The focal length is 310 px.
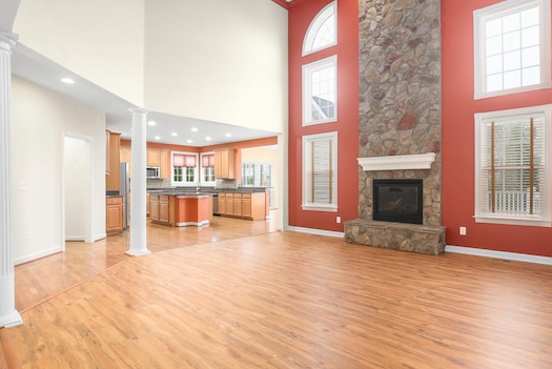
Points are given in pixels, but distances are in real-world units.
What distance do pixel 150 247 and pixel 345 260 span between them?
12.2 ft

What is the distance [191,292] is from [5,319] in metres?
1.55

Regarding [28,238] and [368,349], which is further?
[28,238]

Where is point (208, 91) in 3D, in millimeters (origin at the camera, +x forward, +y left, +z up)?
(6307, 1340, 1876)

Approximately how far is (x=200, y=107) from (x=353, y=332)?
199 inches

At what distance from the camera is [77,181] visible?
6.69m

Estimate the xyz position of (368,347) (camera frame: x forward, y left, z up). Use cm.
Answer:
(223, -69, -121)

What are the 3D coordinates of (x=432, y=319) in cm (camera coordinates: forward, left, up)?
(265, -141, -121)

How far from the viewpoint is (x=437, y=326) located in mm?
2503

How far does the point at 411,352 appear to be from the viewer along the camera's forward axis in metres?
2.13

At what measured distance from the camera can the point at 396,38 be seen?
229 inches

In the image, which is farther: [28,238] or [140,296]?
[28,238]

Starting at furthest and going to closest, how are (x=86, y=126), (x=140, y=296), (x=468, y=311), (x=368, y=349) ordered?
(x=86, y=126), (x=140, y=296), (x=468, y=311), (x=368, y=349)

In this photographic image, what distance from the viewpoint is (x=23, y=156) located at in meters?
4.92

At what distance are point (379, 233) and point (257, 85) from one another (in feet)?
14.3

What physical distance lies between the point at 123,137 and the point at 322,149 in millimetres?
6623

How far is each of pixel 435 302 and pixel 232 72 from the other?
5.82 metres

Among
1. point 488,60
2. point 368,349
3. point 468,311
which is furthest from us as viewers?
point 488,60

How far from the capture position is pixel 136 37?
5.15 m

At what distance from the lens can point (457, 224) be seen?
5.12 m

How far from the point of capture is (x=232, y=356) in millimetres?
2168

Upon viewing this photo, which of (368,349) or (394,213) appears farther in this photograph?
(394,213)

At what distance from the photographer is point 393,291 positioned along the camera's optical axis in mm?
3360
